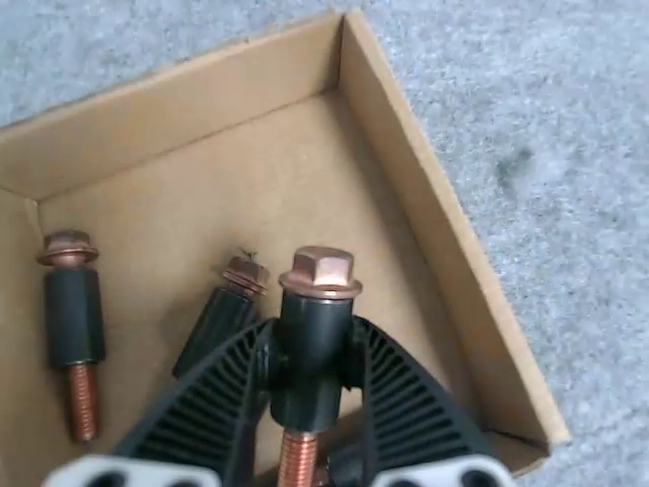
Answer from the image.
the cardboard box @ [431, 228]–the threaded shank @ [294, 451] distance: 86 mm
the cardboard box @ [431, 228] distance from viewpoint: 164 mm
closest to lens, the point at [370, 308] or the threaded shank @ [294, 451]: the threaded shank @ [294, 451]
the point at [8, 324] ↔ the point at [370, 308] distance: 122 mm
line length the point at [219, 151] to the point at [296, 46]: 56 mm
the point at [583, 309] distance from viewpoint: 176 mm
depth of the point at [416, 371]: 102 mm
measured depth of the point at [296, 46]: 170 mm
